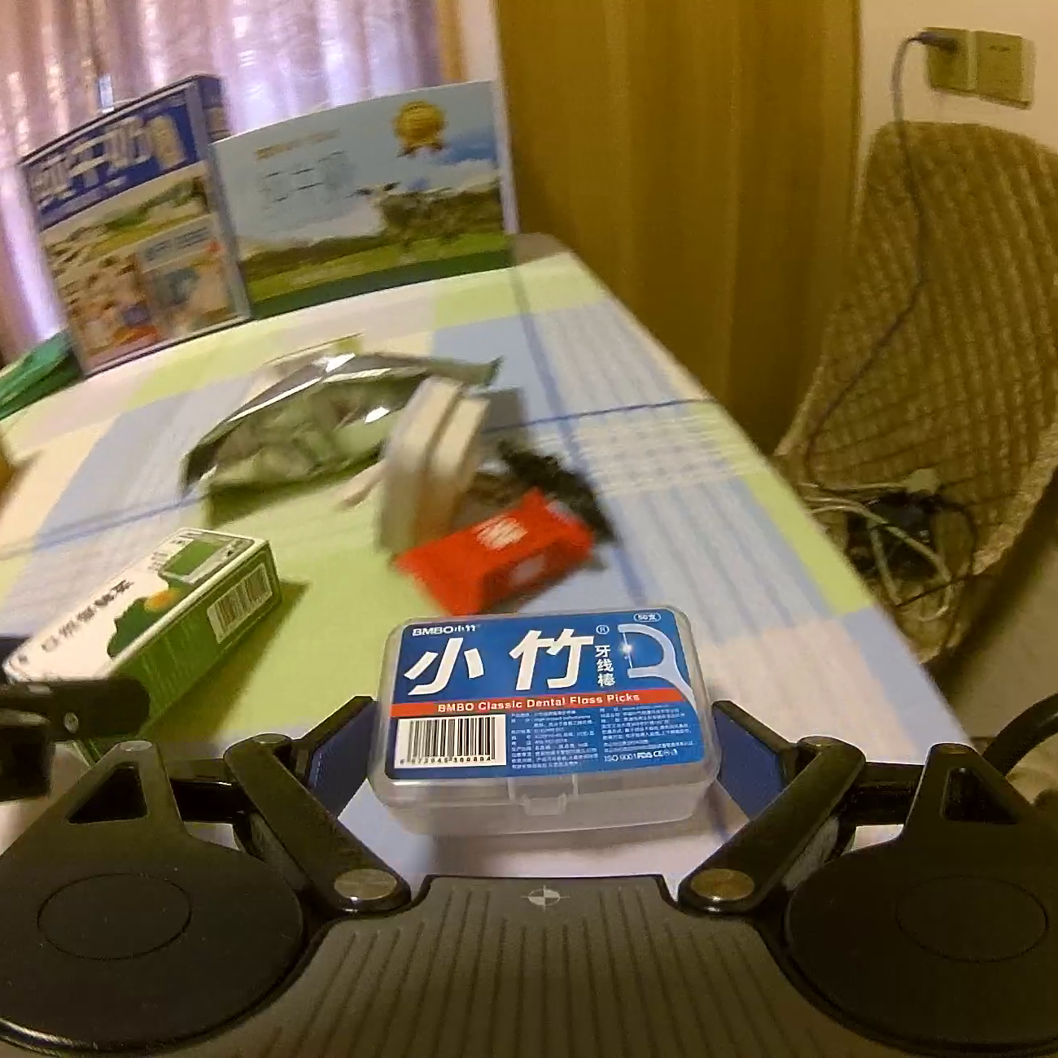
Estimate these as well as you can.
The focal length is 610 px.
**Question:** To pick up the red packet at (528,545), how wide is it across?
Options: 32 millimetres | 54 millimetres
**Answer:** 32 millimetres

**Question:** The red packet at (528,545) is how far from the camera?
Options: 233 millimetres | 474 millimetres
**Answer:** 233 millimetres

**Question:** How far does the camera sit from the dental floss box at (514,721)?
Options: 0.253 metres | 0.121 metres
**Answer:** 0.121 metres

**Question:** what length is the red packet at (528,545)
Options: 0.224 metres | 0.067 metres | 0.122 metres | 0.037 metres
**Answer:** 0.067 metres

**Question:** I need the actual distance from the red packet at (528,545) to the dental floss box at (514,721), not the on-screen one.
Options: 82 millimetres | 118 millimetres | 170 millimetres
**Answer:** 118 millimetres

